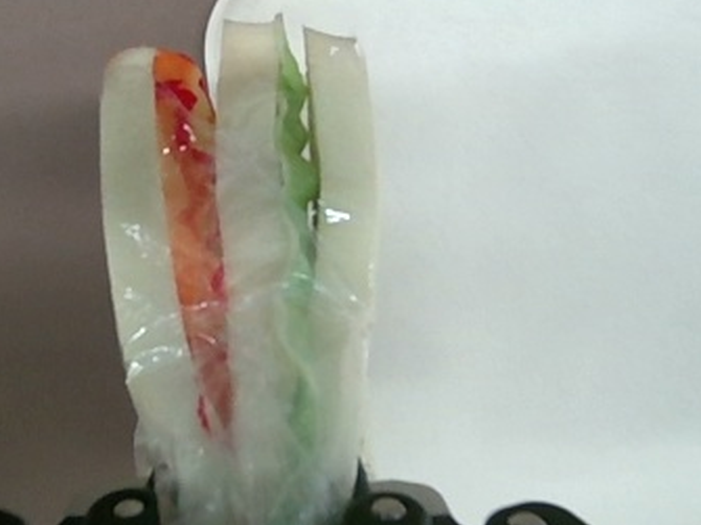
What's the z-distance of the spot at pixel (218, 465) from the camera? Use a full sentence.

Along the camera's viewing axis, the spot at pixel (218, 465) is 123 mm out.

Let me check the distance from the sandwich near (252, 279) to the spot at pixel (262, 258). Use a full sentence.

Going straight from the sandwich near (252, 279) to the spot at pixel (262, 258) covers 4 mm.

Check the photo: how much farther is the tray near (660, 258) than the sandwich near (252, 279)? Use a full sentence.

The depth gap between the sandwich near (252, 279) and the farther tray near (660, 258) is 175 mm.

